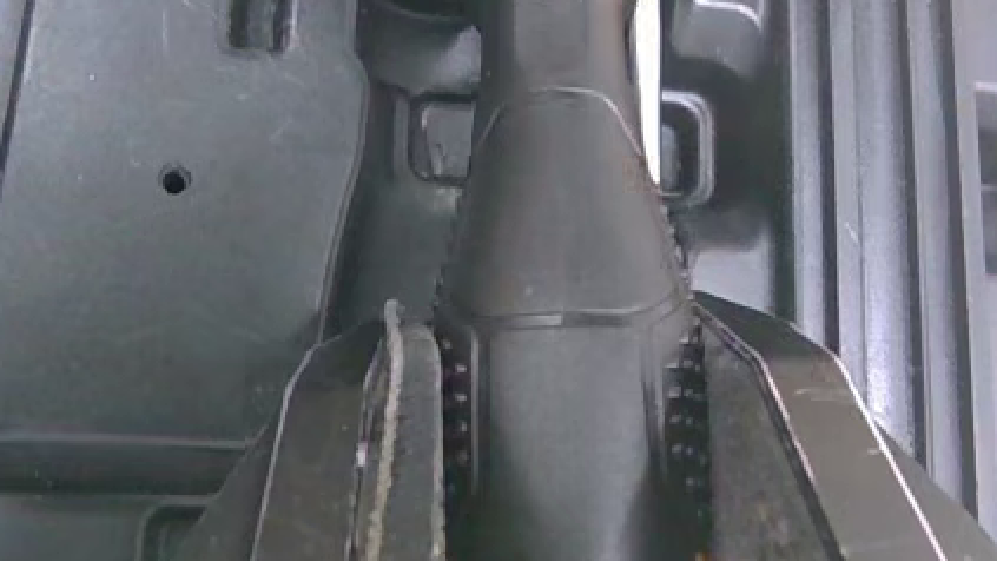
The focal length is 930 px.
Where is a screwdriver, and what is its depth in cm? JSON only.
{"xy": [562, 314], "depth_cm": 7.8}
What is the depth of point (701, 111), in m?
0.133
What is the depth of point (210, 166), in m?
0.113
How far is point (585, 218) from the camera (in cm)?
8.0
